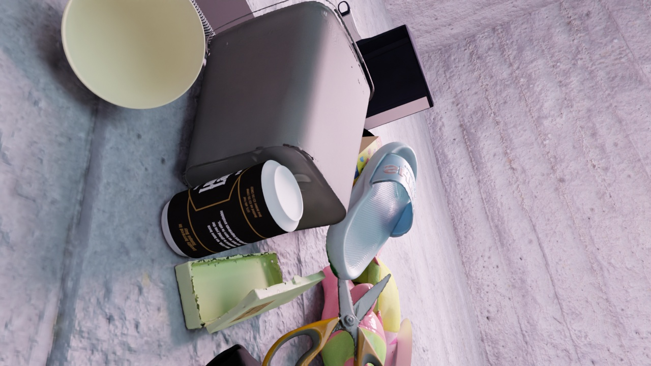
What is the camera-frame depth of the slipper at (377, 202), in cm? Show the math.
Opposite edges: (413, 151), (338, 278)
Real size across the view ≈ 20.2 cm
Apparent size = √((413 - 338)² + (278 - 151)²) = 147 px
Focal length ≈ 470 px
Depth = focal length · real size / apparent size = 470 · 20.2 / 147 = 64.6 cm
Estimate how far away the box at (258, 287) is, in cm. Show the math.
Opposite edges: (180, 300), (323, 273)
Real size across the view ≈ 16.5 cm
Apparent size = √((323 - 180)² + (300 - 273)²) = 146 px
Depth = focal length · real size / apparent size = 470 · 16.5 / 146 = 53.1 cm
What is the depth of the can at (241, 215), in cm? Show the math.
Opposite edges: (163, 235), (300, 189)
Real size across the view ≈ 14.4 cm
Apparent size = √((300 - 163)² + (235 - 189)²) = 145 px
Depth = focal length · real size / apparent size = 470 · 14.4 / 145 = 46.7 cm
